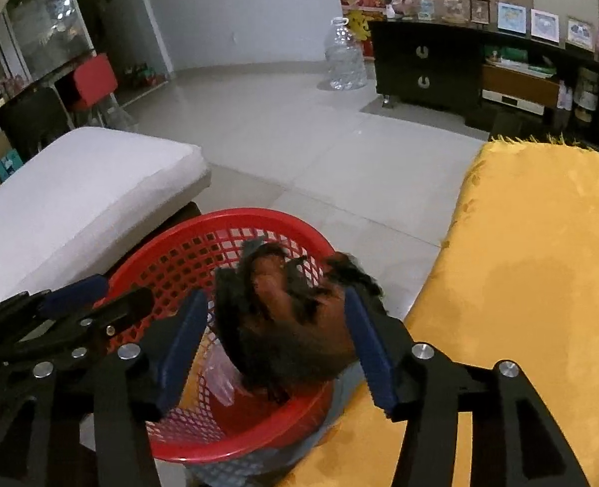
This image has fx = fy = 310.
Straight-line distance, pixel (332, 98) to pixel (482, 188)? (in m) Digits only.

1.44

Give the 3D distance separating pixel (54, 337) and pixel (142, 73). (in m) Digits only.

4.30

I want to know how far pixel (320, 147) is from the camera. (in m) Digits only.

1.22

